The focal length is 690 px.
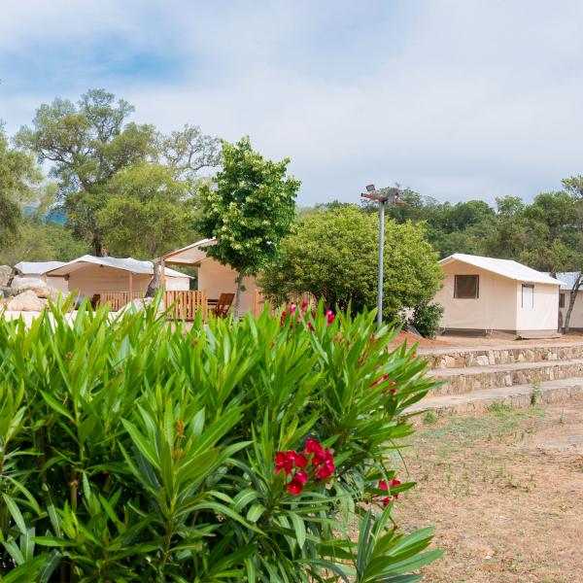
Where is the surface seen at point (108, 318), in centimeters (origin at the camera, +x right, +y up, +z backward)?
(-63, -9, -239)

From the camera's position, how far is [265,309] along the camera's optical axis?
2.57 m

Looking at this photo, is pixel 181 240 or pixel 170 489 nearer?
pixel 170 489

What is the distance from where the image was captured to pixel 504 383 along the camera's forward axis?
1270cm

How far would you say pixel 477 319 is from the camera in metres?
24.8

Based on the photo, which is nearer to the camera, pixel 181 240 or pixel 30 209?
pixel 181 240

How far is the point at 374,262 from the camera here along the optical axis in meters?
18.5

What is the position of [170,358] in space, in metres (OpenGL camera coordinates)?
(-0.38, -0.21, -2.17)

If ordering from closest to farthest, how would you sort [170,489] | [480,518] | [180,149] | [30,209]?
[170,489], [480,518], [180,149], [30,209]

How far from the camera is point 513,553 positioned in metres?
4.03

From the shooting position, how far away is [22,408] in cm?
169

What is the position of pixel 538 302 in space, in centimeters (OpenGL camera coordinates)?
(926, -42, -2581)

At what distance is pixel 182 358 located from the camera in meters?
2.14

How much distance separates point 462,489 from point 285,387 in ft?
12.9

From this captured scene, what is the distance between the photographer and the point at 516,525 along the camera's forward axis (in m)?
4.59

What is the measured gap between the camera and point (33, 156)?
3194 centimetres

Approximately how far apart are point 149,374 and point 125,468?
335 mm

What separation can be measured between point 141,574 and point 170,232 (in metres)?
32.6

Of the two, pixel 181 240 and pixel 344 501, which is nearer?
pixel 344 501

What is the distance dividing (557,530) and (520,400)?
6491 millimetres

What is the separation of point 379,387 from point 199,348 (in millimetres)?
583

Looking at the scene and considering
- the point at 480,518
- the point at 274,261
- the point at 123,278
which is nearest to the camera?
the point at 480,518

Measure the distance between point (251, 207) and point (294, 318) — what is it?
18.0m
